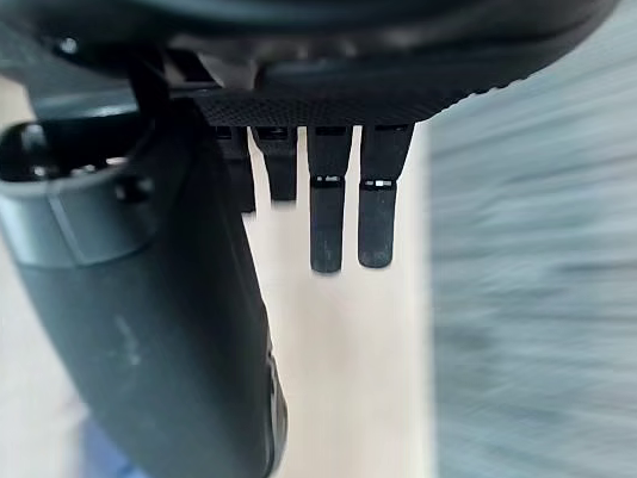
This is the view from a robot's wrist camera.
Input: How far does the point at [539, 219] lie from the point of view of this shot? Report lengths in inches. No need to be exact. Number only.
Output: 22
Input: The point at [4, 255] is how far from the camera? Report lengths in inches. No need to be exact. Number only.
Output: 21
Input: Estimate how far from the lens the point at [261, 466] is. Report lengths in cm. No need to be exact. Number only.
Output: 9
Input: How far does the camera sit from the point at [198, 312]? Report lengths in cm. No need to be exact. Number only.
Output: 6
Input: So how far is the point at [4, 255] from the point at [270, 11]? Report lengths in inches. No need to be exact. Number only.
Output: 27
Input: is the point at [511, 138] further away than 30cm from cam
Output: yes
